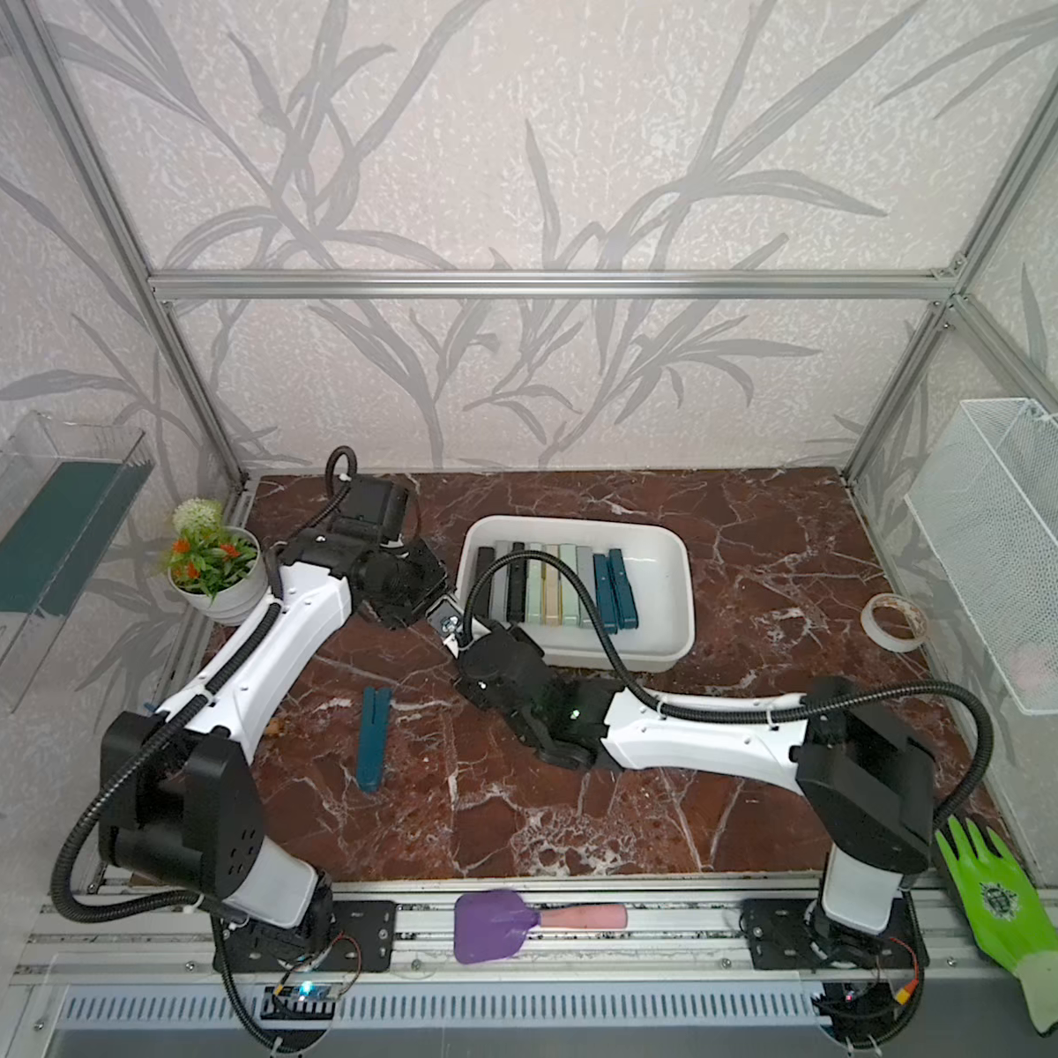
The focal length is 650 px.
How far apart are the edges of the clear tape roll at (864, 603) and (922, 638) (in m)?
0.099
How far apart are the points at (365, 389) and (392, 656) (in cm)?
46.6
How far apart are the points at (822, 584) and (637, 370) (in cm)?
47.3
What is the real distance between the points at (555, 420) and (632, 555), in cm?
28.8
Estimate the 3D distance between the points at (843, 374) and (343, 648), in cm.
94.6
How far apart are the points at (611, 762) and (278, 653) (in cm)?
31.1
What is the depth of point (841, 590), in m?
1.068
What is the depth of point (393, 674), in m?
0.973
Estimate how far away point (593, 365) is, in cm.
110.1
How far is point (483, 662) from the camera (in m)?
0.623
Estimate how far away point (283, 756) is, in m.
0.890
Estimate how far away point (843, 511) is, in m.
1.181
